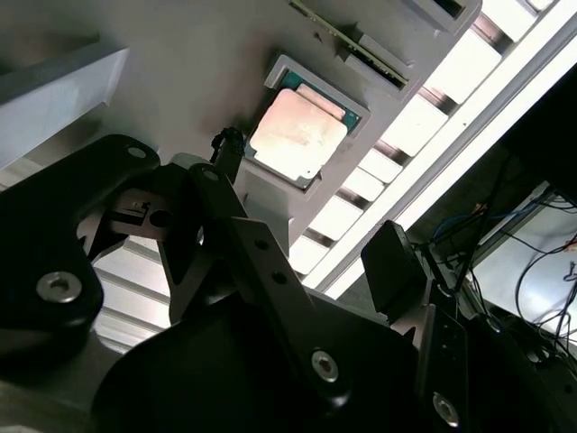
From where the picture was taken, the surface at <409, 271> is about 129 millimetres away.
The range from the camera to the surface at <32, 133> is 132 millimetres.
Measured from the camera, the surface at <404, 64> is 169 millimetres away.
